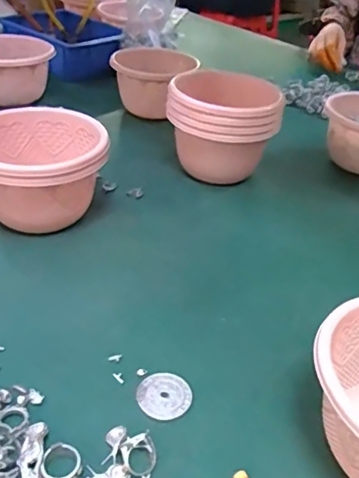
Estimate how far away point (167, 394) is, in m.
0.402
